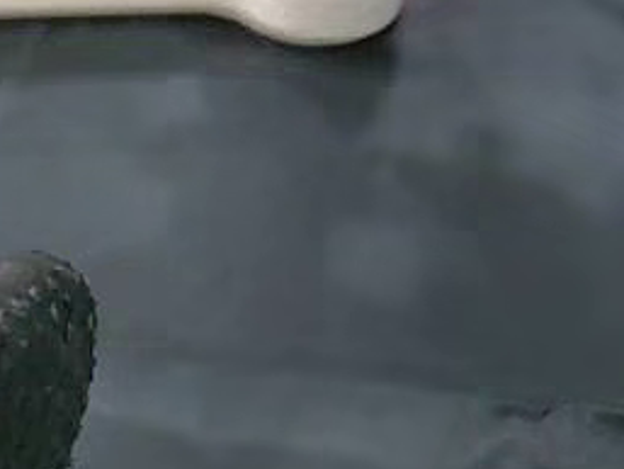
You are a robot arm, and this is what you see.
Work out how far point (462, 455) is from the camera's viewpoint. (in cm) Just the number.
21.2
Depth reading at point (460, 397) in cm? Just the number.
22.1
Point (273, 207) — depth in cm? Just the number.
25.4
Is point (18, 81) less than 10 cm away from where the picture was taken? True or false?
False.
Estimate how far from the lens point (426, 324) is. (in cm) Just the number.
23.3
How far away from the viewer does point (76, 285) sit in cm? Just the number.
9.8
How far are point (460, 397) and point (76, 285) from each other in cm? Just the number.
13.9
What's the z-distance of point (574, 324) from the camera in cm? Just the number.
23.5
